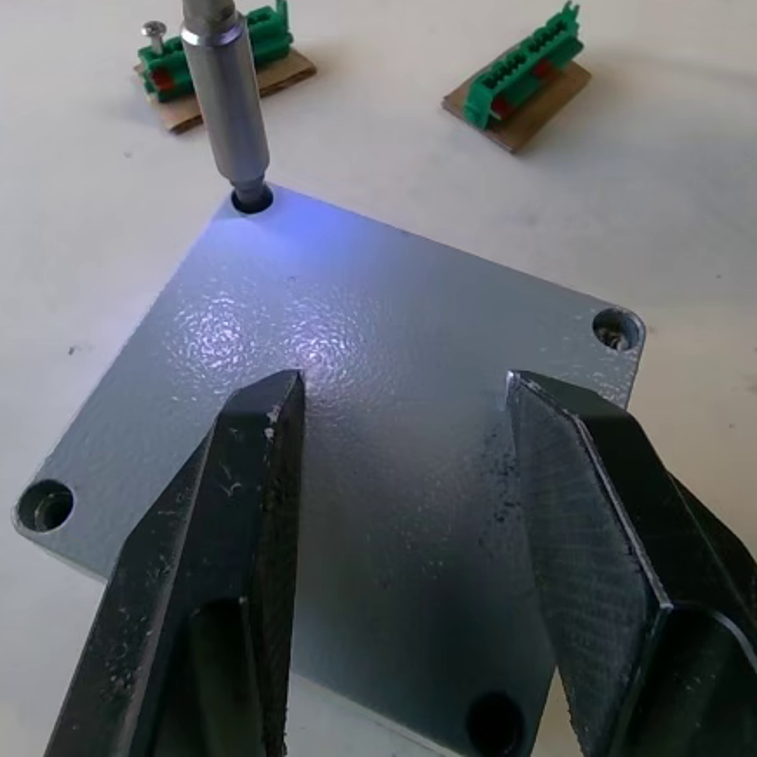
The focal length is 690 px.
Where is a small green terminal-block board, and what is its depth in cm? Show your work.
Location: (526, 68)
Edge pixels: (511, 51), (542, 86)
Apparent span = √((542 - 511)² + (86 - 51)²) = 47 px
Actual span ≈ 1.4 cm
Depth = focal length · actual span / apparent span = 690 · 1.4 / 47 = 20.6 cm
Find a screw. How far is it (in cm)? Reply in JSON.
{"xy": [152, 30], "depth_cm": 19.5}
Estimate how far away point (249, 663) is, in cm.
6.2
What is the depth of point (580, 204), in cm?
19.4
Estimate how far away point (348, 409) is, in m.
0.103
